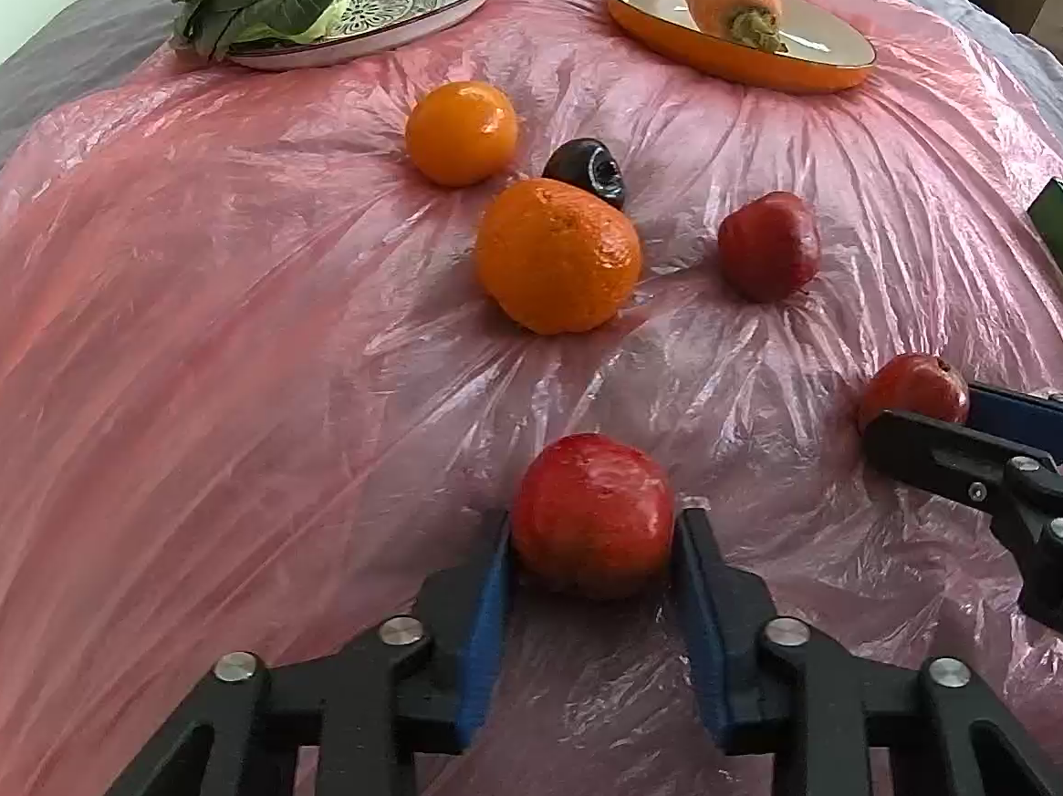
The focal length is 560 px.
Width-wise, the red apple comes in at 3.1 cm.
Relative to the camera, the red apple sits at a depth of 10.2 cm.
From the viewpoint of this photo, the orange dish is 23.6 cm away.
